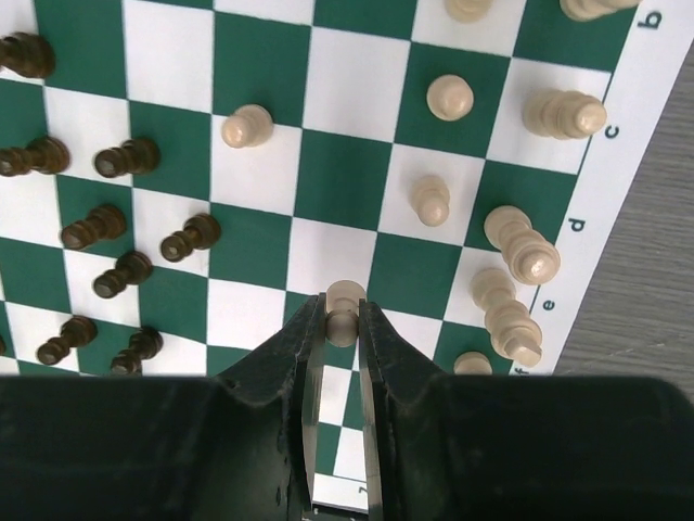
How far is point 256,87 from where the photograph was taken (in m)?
0.166

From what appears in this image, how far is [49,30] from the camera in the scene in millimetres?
167

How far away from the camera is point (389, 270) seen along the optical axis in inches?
7.42

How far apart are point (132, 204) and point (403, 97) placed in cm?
12.7

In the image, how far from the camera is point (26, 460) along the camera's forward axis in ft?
0.100

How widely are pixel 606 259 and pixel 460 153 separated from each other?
0.078m

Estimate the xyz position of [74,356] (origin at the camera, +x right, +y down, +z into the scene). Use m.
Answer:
(-0.148, 0.052, 0.228)

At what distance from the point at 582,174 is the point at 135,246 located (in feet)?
0.645

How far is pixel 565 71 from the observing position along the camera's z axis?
0.152 m

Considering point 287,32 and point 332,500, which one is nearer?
point 287,32

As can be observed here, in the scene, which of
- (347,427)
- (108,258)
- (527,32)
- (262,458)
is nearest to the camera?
(262,458)

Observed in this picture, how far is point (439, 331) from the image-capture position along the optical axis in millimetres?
197

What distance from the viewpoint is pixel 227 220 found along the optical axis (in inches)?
7.39

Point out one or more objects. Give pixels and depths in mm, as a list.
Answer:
- green-and-white checked board [337,175]: 175 mm

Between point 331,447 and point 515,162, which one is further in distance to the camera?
point 331,447

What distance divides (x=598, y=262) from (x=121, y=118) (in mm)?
209

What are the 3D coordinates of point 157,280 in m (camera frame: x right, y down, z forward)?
(-0.092, 0.010, 0.204)

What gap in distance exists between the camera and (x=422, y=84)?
15.9cm
